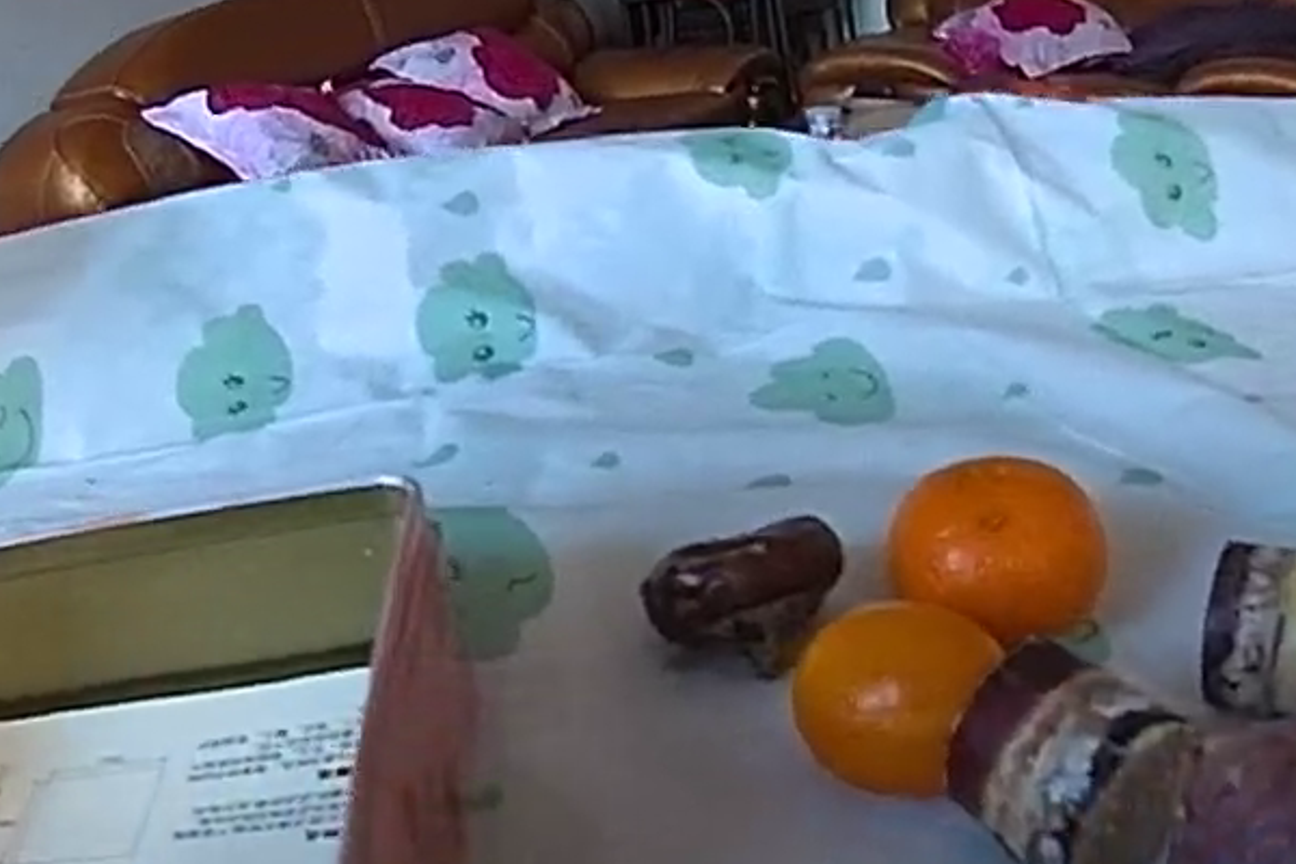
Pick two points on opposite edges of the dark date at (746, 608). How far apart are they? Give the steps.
Actual span ≈ 4.0 cm
Edges: (653, 632), (837, 585)
Apparent span = √((837 − 653)² + (632 − 585)²) = 190 px
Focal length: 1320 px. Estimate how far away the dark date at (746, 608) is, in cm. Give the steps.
Depth = focal length × actual span ÷ apparent span = 1320 × 4.0 ÷ 190 = 27.8 cm
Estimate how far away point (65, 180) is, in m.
2.186
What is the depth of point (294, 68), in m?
2.709
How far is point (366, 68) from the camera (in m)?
2.883
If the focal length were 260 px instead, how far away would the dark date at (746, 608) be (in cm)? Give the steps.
Depth = focal length × actual span ÷ apparent span = 260 × 4.0 ÷ 190 = 5.5 cm
